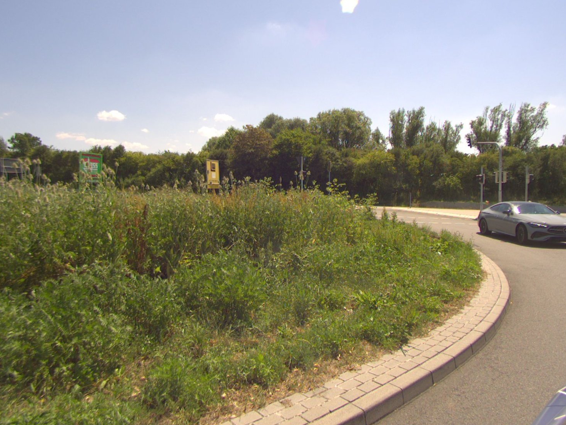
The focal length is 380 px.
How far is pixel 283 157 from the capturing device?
5382 cm

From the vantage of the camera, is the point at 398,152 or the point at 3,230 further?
the point at 398,152

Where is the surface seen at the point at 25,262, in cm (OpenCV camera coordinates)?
(-294, 55, 424)

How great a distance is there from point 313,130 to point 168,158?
77.8 feet

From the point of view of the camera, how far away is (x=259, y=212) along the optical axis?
688cm

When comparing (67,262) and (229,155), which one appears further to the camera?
(229,155)

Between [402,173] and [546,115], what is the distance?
24.3 m

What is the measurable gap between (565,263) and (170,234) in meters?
9.66

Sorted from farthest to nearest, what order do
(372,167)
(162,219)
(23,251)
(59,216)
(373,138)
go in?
(373,138)
(372,167)
(162,219)
(59,216)
(23,251)

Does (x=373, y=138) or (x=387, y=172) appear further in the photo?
(x=373, y=138)

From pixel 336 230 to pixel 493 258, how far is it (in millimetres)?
4154

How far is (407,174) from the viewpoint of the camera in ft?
175

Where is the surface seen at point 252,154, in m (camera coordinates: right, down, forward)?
(-4.42, -8.04, 55.04)

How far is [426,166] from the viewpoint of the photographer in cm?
5252

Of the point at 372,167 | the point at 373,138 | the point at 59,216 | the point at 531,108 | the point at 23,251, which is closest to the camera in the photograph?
the point at 23,251

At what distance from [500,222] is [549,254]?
4.31 metres

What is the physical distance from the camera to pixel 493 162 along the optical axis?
51.4 meters

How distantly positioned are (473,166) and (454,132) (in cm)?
1190

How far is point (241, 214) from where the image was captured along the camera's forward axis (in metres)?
6.91

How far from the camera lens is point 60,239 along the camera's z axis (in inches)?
169

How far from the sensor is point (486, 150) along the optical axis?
60.7 metres

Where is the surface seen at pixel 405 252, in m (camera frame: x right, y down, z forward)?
(2.43, 0.77, 7.78)

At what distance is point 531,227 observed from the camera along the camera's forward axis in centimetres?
1357
